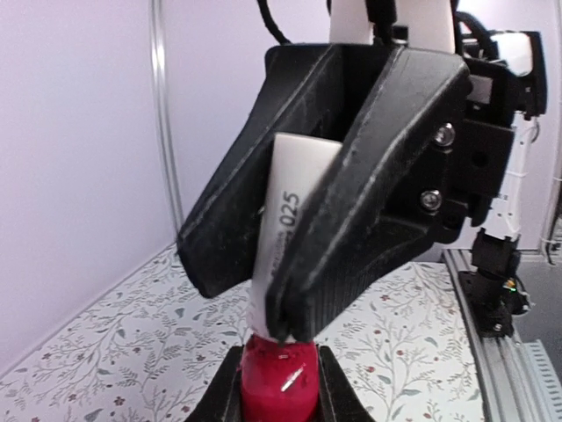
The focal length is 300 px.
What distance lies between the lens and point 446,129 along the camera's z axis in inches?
2.87

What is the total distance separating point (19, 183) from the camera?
396 mm

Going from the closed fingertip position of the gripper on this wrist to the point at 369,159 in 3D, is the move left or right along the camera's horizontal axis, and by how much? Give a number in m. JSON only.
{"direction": "right", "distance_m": 0.016}

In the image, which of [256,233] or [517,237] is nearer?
[256,233]

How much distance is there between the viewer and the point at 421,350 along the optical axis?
1.253 ft

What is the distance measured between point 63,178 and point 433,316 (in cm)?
74.1

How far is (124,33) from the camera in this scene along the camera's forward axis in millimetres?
591

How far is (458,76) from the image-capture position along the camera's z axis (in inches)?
2.45

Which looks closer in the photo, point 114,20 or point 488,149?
point 488,149

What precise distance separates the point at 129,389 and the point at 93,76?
2.014ft

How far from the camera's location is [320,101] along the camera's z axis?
76mm

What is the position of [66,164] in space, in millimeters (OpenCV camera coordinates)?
(-427, -85, 497)

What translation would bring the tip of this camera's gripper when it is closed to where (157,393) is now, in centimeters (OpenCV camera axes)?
(-16.7, 20.5, 24.3)

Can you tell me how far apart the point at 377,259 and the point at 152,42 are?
0.857 metres

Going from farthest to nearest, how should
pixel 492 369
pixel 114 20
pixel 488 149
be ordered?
pixel 114 20 → pixel 492 369 → pixel 488 149

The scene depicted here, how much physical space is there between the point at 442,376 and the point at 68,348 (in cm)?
60.3

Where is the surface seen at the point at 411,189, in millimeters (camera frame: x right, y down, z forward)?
(42, -6, 88)

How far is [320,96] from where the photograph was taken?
7.5cm

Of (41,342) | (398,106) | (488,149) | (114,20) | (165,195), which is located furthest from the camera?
(165,195)

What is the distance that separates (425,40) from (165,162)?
31.67 inches

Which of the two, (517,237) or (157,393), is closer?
(157,393)

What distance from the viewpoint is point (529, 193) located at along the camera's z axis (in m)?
0.544

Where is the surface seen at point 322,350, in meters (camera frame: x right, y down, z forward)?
(0.013, 0.042, 0.081)

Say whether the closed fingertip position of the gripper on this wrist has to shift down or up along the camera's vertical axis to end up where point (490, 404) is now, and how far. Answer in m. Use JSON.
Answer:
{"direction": "down", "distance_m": 0.200}

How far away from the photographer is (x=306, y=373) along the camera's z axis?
63mm

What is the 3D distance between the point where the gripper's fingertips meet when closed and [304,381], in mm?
34

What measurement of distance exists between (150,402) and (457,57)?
45.4 cm
